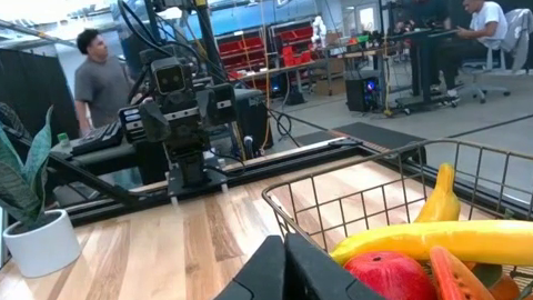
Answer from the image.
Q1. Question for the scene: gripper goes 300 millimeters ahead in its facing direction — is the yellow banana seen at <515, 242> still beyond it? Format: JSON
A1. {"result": false}

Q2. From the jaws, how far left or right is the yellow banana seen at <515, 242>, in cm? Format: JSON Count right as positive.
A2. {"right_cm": 19.4}

